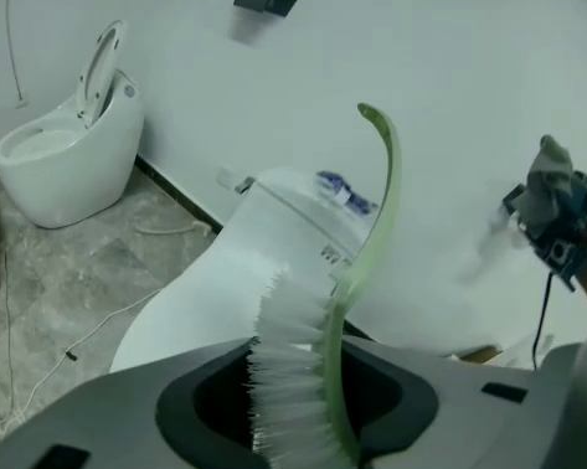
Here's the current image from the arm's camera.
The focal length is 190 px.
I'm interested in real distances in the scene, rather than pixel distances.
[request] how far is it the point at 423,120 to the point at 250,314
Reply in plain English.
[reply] Looks like 29.5 inches.
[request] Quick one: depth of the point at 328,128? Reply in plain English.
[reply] 23.3 inches from the camera.
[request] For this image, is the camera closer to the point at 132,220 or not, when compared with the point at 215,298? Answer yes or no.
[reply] No
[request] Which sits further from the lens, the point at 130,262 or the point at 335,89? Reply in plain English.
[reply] It's the point at 130,262.
